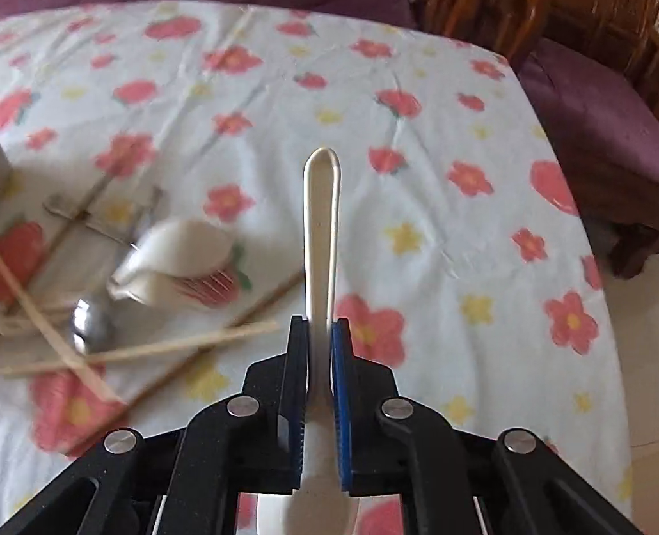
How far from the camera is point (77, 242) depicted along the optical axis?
244 millimetres

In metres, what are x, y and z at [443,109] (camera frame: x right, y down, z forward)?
(0.126, -0.170, 0.392)

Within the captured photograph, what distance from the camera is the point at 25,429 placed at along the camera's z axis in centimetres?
17.0

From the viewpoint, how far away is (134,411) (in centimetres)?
19.4

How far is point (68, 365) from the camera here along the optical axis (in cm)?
19.9

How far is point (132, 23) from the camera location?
43.2 centimetres

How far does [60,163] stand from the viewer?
0.28 m

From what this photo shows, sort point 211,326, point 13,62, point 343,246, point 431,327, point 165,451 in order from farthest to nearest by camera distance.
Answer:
point 13,62 > point 343,246 > point 431,327 > point 211,326 > point 165,451

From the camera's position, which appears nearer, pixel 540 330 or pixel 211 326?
pixel 211 326

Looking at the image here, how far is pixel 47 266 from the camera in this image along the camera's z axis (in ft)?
0.75

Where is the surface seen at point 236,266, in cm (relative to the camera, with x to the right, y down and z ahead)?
(-6.1, 0.0, 25.6)

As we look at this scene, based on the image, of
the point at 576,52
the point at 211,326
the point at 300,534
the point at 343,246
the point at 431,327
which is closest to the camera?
the point at 300,534

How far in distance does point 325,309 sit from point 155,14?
566 millimetres

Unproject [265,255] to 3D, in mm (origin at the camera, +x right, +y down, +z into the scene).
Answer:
(-43, -8, 263)

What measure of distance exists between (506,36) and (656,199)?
54.1 cm

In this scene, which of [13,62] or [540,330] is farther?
[13,62]

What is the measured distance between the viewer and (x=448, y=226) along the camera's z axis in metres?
0.30

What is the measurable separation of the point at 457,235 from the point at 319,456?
23.0 cm

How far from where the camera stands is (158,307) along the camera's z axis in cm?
23.0

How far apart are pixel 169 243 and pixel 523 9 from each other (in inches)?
27.93

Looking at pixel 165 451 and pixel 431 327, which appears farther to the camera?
pixel 431 327

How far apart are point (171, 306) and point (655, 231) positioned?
115.4 centimetres

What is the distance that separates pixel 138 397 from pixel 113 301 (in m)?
0.07
